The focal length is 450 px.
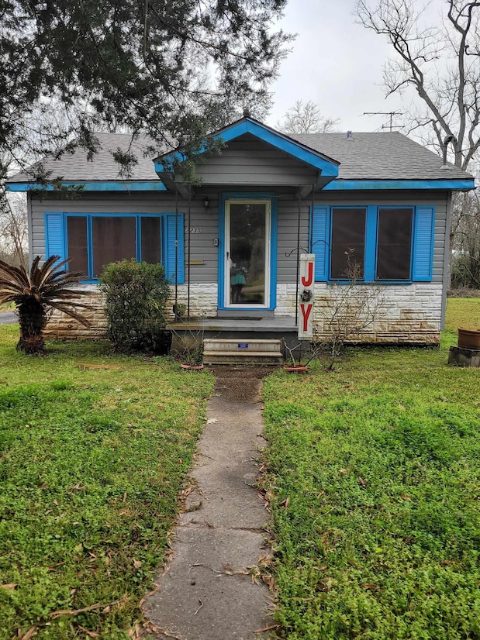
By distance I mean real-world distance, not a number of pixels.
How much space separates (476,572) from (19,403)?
415 cm

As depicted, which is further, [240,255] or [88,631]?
[240,255]

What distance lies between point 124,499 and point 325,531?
126 cm

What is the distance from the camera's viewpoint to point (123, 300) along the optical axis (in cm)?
757

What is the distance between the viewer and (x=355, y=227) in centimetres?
884

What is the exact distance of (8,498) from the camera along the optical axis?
2785 millimetres

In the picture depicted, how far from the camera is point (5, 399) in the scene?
455 centimetres

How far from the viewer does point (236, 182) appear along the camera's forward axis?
737cm

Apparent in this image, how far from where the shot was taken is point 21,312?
7.67m

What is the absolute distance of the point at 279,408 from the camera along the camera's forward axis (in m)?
4.70

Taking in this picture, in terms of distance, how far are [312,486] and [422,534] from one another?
75 cm

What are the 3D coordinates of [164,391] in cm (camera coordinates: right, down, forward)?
(-92, 88, 546)

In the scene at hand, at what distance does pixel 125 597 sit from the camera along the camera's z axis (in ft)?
6.63

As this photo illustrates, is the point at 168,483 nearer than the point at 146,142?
Yes

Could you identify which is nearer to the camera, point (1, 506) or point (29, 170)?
point (1, 506)

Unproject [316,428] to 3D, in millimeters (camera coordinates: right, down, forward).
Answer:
(712, 1011, 4126)

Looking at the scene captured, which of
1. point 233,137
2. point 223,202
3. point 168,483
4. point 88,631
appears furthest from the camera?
point 223,202

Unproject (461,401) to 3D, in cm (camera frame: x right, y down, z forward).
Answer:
(250, 93, 503)

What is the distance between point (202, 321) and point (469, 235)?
23.3 metres

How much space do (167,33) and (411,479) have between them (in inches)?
162

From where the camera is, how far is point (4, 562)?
7.26ft

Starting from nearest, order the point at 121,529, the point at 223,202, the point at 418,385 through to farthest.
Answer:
the point at 121,529 → the point at 418,385 → the point at 223,202

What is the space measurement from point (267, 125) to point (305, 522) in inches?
248
